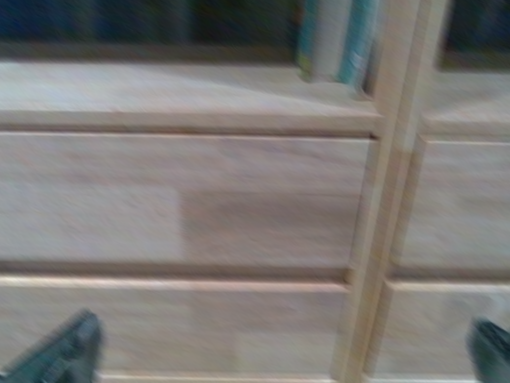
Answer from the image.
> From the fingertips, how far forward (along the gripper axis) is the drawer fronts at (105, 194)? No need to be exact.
0.30 m
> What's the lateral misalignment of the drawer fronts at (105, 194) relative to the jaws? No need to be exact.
left by 0.13 m
